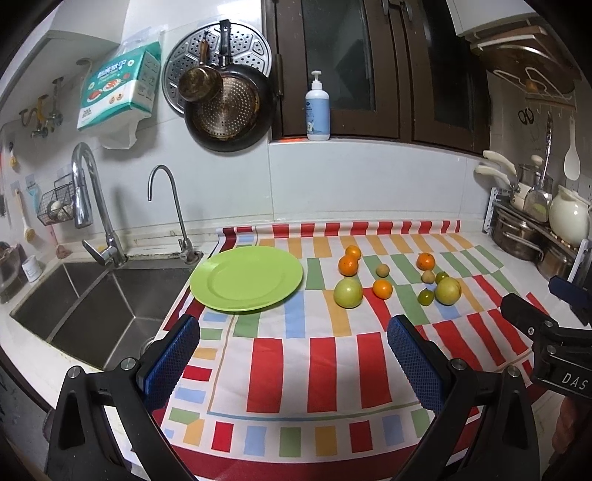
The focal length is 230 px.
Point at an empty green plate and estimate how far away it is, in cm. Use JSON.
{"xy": [246, 278], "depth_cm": 43.3}
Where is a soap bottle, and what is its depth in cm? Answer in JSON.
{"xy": [317, 107], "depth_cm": 46.2}
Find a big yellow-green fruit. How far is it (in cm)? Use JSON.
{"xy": [348, 292], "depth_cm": 34.4}
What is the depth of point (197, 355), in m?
0.28
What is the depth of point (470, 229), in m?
0.58
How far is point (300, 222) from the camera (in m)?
0.58
